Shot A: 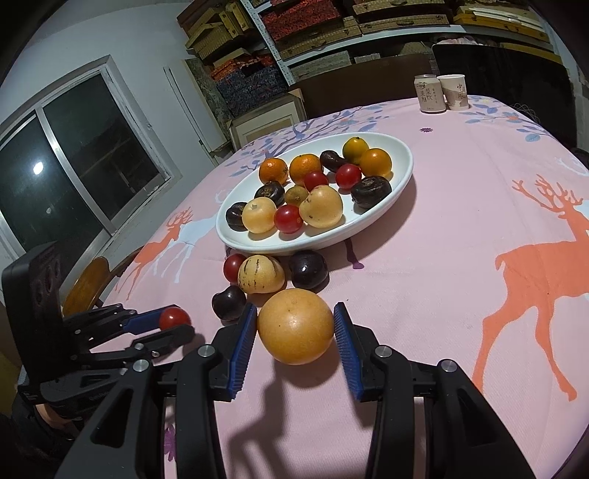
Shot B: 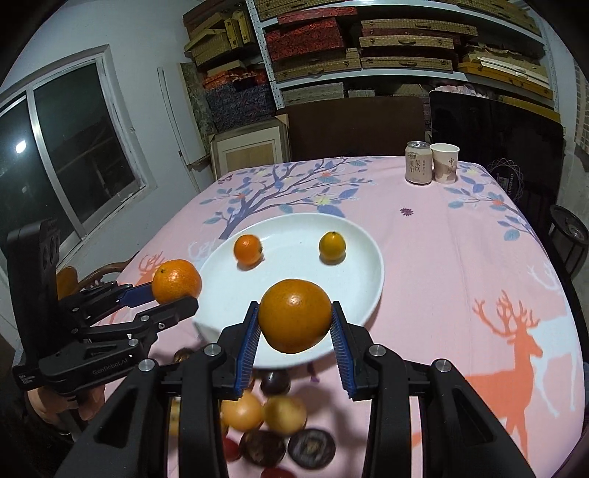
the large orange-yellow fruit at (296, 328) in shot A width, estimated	4.1 centimetres
